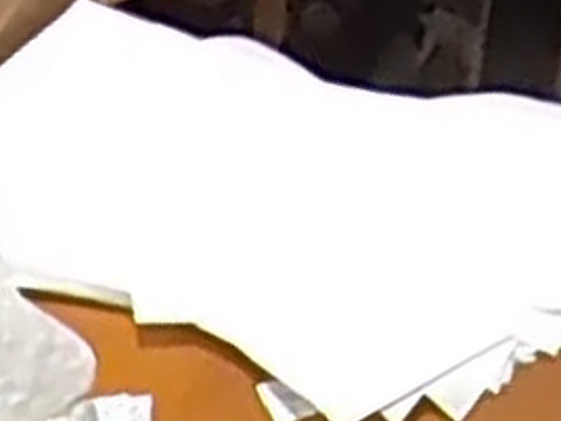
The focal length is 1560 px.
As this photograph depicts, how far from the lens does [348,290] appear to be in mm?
1041

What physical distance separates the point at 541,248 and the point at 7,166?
360 millimetres

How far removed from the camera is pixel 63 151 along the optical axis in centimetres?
105.9

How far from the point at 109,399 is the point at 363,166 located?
0.299m

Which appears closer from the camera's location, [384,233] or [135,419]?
[135,419]

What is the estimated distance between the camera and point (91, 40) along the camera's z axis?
1.087 meters

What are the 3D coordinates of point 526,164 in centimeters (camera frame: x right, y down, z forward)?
(16.3, -3.0, 103.4)

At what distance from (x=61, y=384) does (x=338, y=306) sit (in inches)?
12.02

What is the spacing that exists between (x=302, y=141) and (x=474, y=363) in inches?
9.82

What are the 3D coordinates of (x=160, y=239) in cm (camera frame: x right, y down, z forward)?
(-8.1, 2.0, 104.9)

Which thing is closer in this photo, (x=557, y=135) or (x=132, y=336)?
(x=132, y=336)

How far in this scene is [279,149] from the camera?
1.058 m

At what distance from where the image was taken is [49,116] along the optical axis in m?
1.063

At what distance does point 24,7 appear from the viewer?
106.9cm

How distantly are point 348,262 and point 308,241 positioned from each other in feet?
0.099

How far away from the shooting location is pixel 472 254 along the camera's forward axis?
1.024 m

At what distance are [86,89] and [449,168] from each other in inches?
9.94

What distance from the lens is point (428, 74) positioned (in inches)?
76.91

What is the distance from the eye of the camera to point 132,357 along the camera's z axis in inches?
33.84

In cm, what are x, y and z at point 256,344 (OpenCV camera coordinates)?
(-1.6, 8.9, 103.4)
